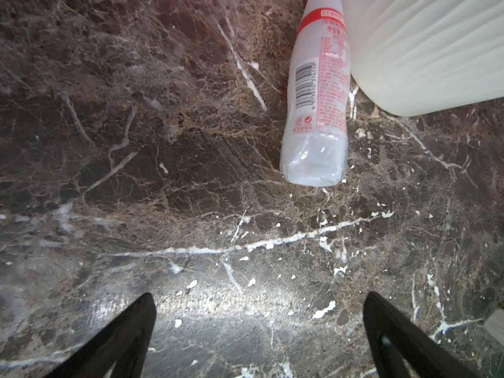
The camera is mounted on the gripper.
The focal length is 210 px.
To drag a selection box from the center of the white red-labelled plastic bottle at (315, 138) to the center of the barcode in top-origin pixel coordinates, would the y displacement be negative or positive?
Negative

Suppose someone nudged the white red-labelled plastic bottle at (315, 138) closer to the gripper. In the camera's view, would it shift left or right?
Left

